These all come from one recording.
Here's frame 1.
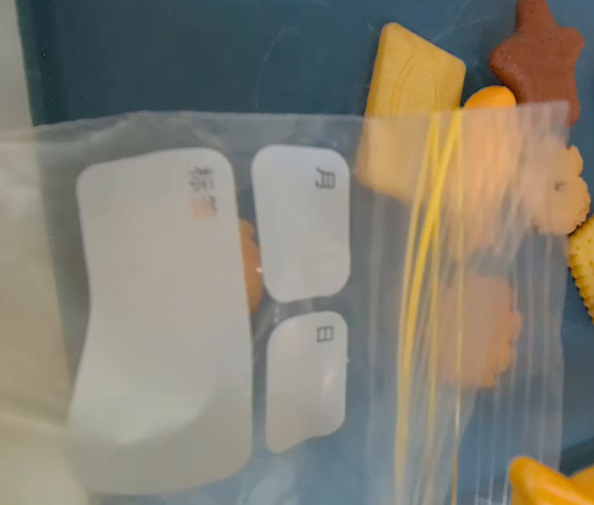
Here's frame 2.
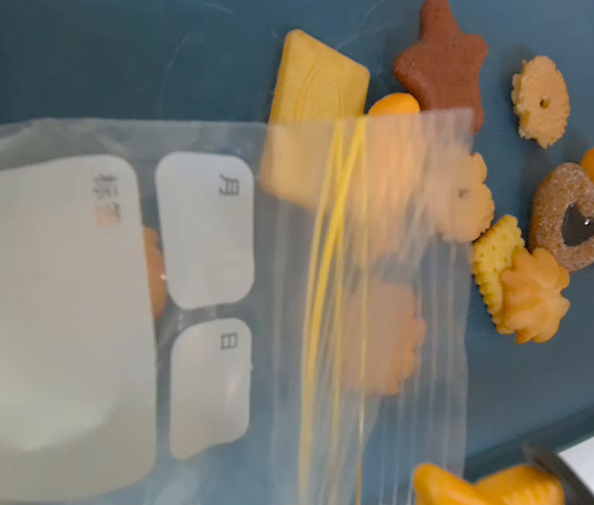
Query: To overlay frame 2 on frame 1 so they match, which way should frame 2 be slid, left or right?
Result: right
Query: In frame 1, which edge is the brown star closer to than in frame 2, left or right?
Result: right
